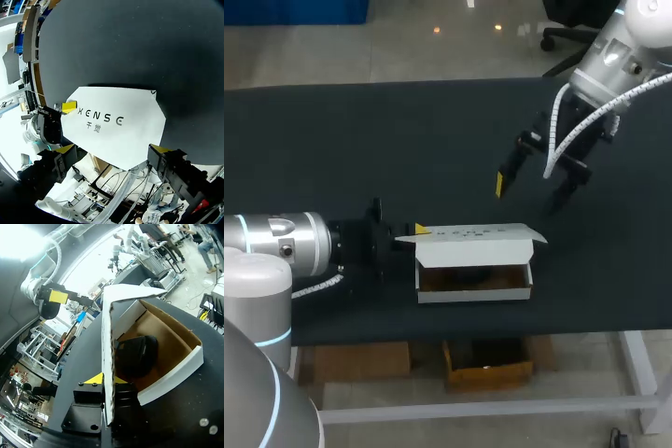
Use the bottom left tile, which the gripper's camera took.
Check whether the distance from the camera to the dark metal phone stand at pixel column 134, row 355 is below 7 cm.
No.
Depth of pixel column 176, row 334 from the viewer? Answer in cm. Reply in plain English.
About 14.3 cm.
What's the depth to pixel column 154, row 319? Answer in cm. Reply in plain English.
The camera is 21.3 cm from pixel column 154, row 319.
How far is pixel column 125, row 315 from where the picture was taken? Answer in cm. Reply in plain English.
Approximately 25.1 cm.
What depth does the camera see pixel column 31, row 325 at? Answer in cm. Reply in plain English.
The camera is 317.3 cm from pixel column 31, row 325.
